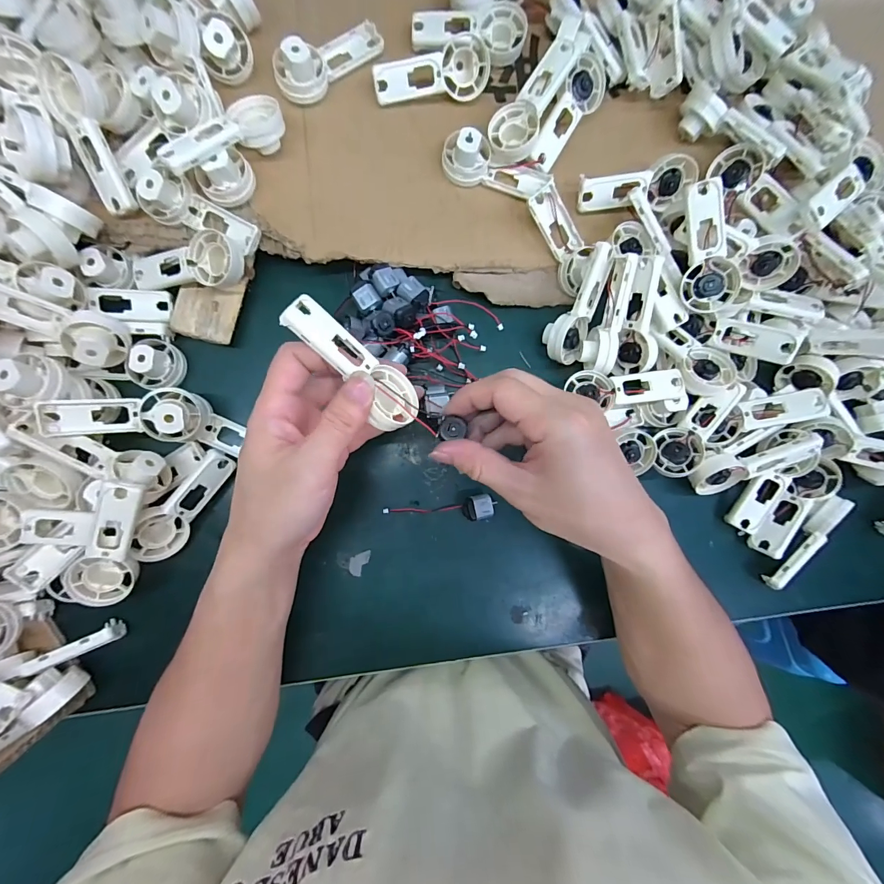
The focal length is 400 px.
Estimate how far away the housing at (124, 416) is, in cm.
28.5
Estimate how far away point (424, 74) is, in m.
0.311
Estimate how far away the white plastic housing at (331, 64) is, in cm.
31.0
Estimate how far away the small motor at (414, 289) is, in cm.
32.1
